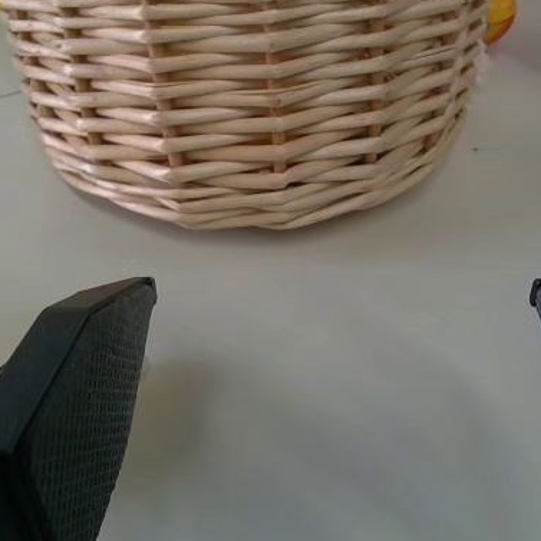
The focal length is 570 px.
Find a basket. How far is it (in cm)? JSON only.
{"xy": [251, 71], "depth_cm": 15.7}
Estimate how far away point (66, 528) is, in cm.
6.7
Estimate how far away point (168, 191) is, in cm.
18.4
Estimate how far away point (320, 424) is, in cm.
15.0
